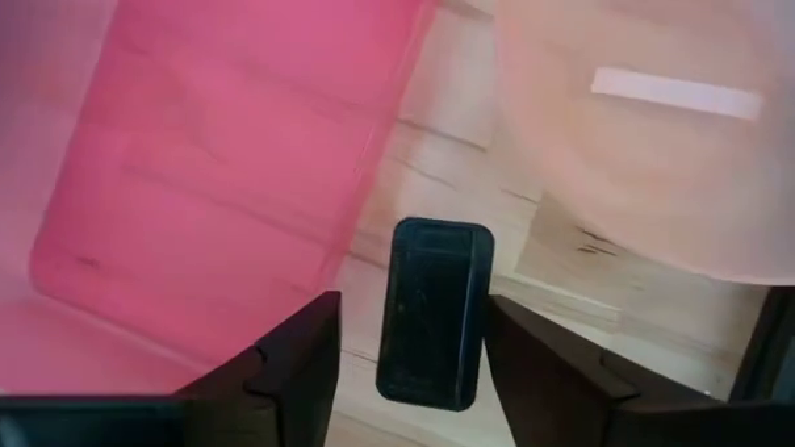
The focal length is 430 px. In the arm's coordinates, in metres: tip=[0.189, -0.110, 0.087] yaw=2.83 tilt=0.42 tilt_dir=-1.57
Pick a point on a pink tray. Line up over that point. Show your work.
Pink tray: at (206, 159)
Where the gripper would land: (419, 304)
Offset right in the picture ≈ -0.116 m
Offset up in the picture ≈ 0.066 m
Picture right, in the arm's axes = (cos(yaw), sin(yaw)) = (cos(2.83), sin(2.83)) = (-0.952, 0.307)
Picture up, in the arm's axes = (-sin(yaw), cos(yaw)) = (-0.307, -0.952)
Move = offset right × picture right + offset up × picture up = -0.116 × (-0.952, 0.307) + 0.066 × (-0.307, -0.952) = (0.090, -0.098) m
New position = tip + move = (0.189, -0.110) + (0.090, -0.098) = (0.279, -0.208) m
Distance to move = √(0.090² + (-0.098)²) = 0.133 m
Lined up before moving (within 0.02 m)? 0.133 ≥ 0.02, so no
